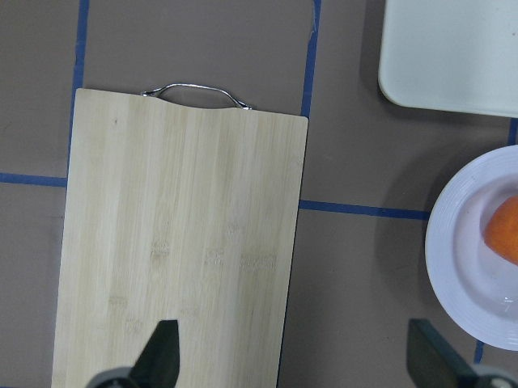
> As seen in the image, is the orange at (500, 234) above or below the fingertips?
In the image, the orange at (500, 234) is above the fingertips.
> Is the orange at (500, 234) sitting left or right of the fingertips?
I'd say right.
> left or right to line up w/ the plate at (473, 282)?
I'm going with right.
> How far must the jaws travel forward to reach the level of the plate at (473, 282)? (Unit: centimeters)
The plate at (473, 282): 26.2 centimeters.
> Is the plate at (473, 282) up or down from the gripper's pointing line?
It's down in the gripper's frame.
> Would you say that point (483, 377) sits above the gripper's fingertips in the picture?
No.
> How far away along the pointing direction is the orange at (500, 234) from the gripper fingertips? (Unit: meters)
Around 0.240 meters to go.
